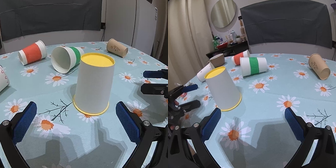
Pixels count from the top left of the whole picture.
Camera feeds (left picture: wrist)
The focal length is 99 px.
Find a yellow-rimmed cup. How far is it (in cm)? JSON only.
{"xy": [94, 82], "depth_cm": 13.5}
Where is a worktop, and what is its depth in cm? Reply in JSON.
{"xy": [92, 138], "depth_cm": 12.5}
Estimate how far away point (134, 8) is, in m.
0.648
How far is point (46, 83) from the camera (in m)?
0.235
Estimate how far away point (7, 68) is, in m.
0.290
